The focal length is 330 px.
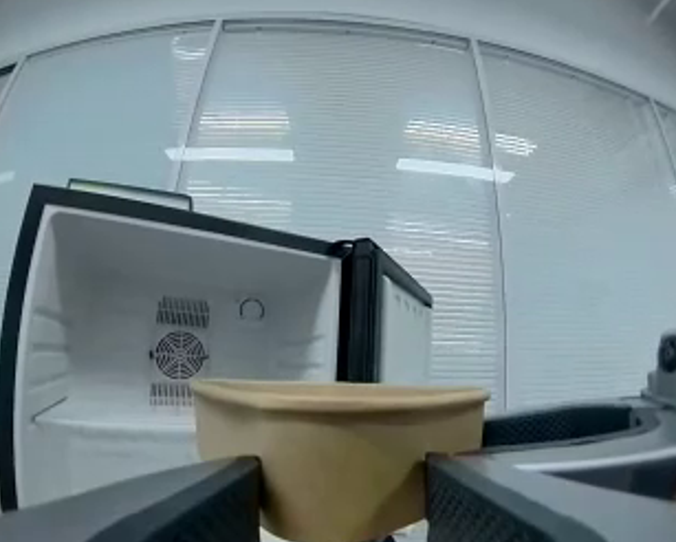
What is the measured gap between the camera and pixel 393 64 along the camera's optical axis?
1.208 meters

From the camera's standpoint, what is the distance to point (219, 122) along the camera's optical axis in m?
1.109

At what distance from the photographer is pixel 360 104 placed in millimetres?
1151

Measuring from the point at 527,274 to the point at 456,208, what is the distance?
0.323 meters

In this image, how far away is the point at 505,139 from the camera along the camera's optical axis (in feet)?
3.764

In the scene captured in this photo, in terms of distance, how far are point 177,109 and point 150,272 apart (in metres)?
0.914

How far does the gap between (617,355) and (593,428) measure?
124.7 centimetres

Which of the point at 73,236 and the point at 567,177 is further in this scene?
the point at 567,177

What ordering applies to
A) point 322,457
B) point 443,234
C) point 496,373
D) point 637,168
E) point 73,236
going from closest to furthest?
1. point 322,457
2. point 73,236
3. point 496,373
4. point 443,234
5. point 637,168

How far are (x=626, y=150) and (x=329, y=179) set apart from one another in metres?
1.375

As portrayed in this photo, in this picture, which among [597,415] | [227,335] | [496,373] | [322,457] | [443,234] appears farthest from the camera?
[443,234]

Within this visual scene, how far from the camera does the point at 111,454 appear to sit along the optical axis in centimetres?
43.0

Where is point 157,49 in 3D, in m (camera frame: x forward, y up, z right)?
(1.185, 0.951, -0.756)

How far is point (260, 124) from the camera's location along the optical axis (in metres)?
1.113

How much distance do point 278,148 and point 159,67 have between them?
67.5 cm

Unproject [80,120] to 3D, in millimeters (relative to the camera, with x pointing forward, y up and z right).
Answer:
(1089, 624, -1023)

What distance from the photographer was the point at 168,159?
1065 millimetres

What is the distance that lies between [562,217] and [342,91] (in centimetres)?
92.9

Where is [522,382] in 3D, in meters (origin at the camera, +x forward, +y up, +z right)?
(0.931, -0.343, 0.585)

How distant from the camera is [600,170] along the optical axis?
1162mm

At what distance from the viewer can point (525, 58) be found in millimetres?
1275

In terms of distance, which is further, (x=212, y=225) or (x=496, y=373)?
(x=496, y=373)

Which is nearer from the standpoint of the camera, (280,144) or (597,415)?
(597,415)
